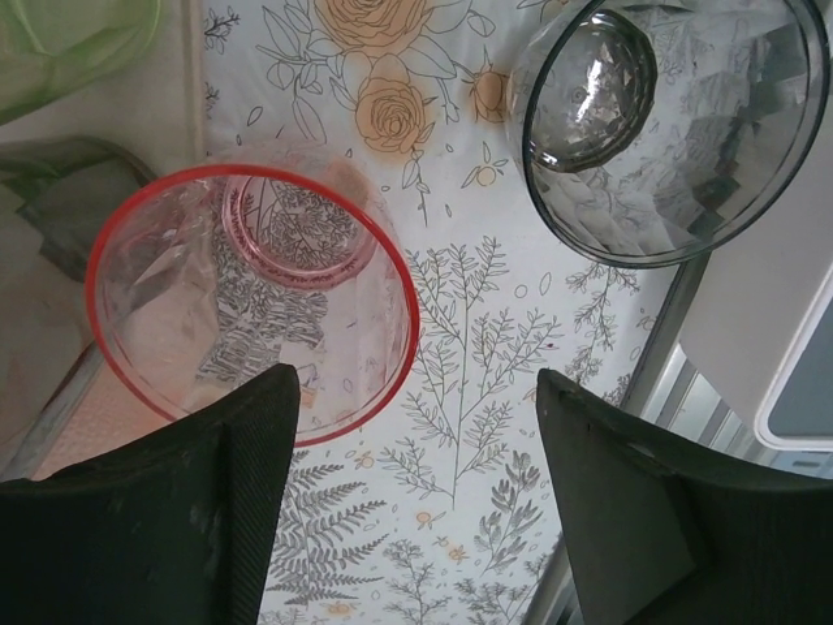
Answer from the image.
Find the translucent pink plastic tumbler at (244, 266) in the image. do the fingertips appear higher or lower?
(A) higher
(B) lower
(B) lower
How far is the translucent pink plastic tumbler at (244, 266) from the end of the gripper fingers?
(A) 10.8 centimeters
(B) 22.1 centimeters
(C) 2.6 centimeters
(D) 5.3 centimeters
(A) 10.8 centimeters
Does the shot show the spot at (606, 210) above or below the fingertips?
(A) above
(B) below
(A) above
